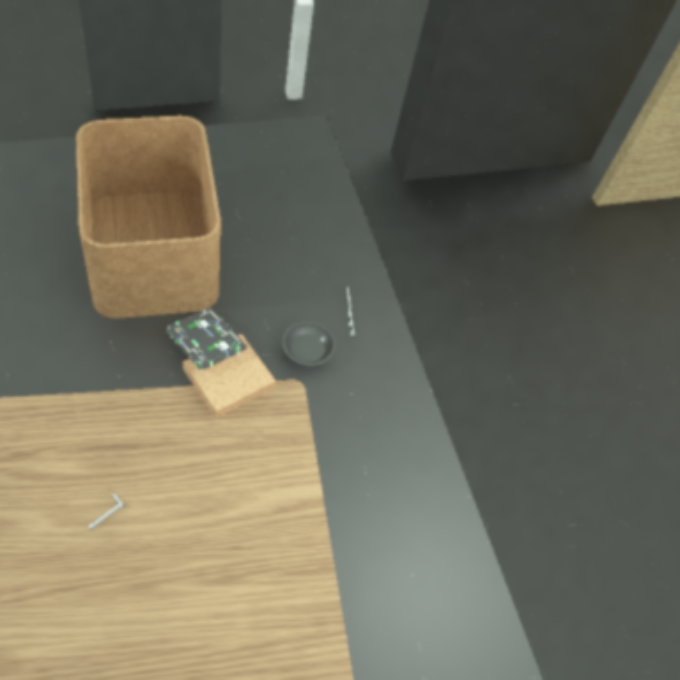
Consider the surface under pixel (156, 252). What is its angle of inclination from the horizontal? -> Approx. 88 deg
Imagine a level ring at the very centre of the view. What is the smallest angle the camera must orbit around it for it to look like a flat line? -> Approx. 54 deg
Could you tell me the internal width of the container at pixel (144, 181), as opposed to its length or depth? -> Approx. 16.4 centimeters
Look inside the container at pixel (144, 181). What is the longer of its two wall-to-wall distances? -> Approx. 22.3 centimeters
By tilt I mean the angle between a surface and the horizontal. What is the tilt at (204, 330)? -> Approx. 16 deg
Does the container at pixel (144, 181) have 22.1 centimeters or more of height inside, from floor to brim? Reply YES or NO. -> NO
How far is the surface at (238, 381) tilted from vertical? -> Approx. 90 deg
